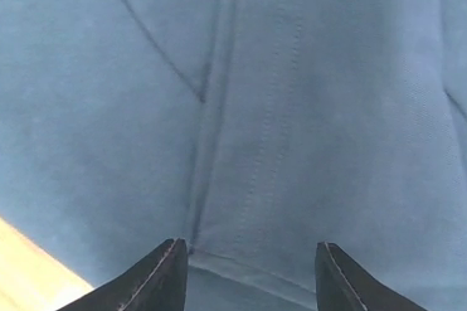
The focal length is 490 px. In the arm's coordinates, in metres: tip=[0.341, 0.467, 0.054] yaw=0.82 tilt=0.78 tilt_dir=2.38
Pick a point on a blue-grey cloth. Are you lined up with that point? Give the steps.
Blue-grey cloth: at (404, 77)
Going straight down, the gripper lands at: (248, 241)
Offset right in the picture ≈ 0.052 m
Offset up in the picture ≈ 0.056 m
Picture right, in the arm's axes = (cos(yaw), sin(yaw)) = (cos(0.82), sin(0.82)) = (0.682, 0.731)
Picture up, in the arm's axes = (-sin(yaw), cos(yaw)) = (-0.731, 0.682)
Move = offset right · picture right + offset up · picture up = 0.052 · (0.682, 0.731) + 0.056 · (-0.731, 0.682) = (-0.005, 0.076) m
Target = tip + move = (0.341, 0.467) + (-0.005, 0.076) = (0.336, 0.543) m
Distance to move = √((-0.005)² + 0.076²) = 0.076 m
Lined up (within 0.02 m)? 0.076 ≥ 0.02, so no
